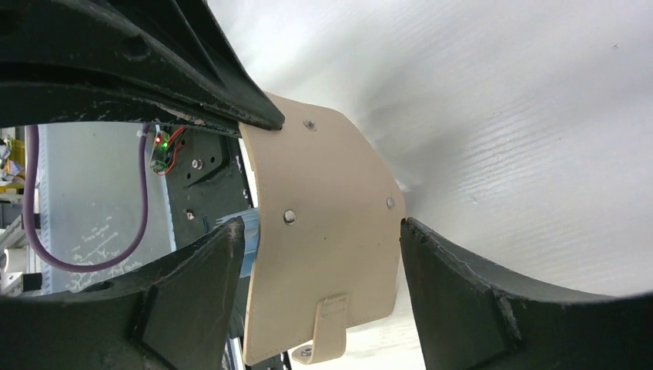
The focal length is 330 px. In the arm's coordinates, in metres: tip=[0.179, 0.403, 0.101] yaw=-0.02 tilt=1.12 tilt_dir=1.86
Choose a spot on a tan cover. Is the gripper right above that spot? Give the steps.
Tan cover: at (327, 257)
Going straight down, the gripper lands at: (324, 223)
Offset right in the picture ≈ -0.003 m
Offset up in the picture ≈ -0.015 m
Picture right, in the arm's axes = (cos(yaw), sin(yaw)) = (cos(-0.02), sin(-0.02)) = (1.000, -0.020)
Picture up, in the arm's axes = (-sin(yaw), cos(yaw)) = (0.020, 1.000)
Move = offset right × picture right + offset up × picture up = -0.003 × (1.000, -0.020) + (-0.015) × (0.020, 1.000) = (-0.003, -0.015) m
Goal = tip + move = (0.179, 0.403) + (-0.003, -0.015) = (0.176, 0.388) m
Length of the move = √((-0.003)² + (-0.015)²) = 0.015 m
Lined up (within 0.02 m)? 0.015 < 0.02, so yes
